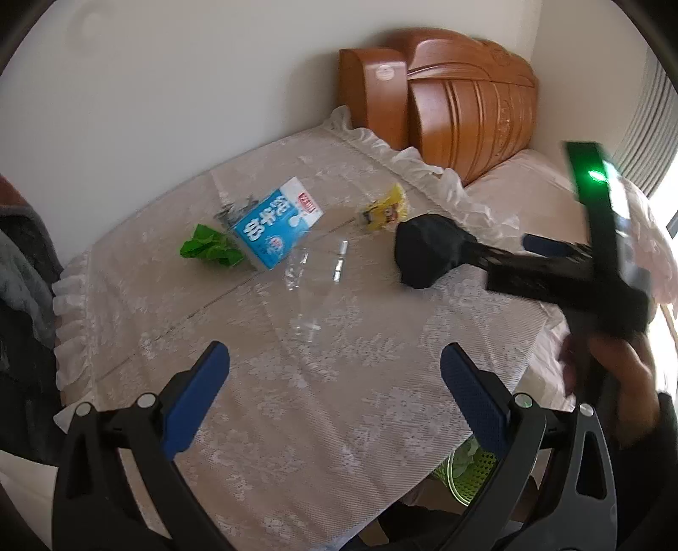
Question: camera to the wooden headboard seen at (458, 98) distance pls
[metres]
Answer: 0.561 metres, roughly.

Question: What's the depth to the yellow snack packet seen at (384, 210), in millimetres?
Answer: About 332 millimetres.

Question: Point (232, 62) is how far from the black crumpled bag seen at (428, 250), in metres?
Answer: The distance is about 0.462 metres.

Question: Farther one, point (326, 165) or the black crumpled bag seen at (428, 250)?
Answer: Probably point (326, 165).

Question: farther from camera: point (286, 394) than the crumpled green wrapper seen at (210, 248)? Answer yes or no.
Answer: No

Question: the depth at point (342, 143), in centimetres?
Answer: Approximately 48.3 centimetres.

